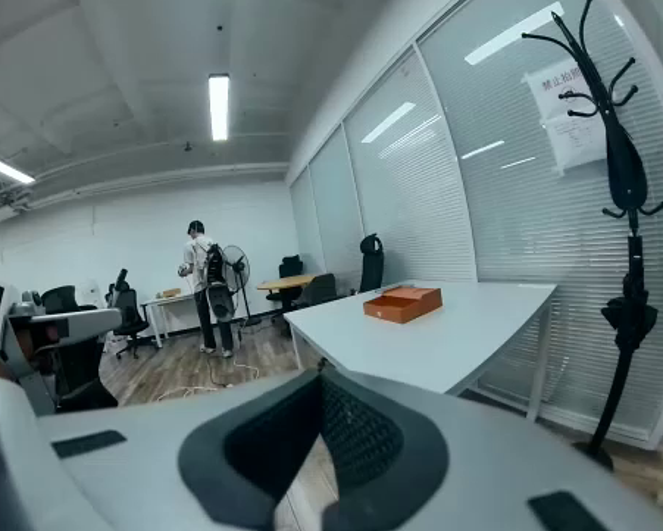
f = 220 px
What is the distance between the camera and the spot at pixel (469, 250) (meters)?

Close to 1.204 m.

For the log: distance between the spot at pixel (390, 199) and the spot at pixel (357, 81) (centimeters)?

That's roughly 118.4 cm.

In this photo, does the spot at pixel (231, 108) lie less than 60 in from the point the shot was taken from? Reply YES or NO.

NO

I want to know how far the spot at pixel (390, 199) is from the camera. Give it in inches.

About 68.6 in from the camera.

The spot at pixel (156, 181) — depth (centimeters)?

Roughly 305.1 cm.

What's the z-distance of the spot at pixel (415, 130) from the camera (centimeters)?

134.2 cm from the camera.

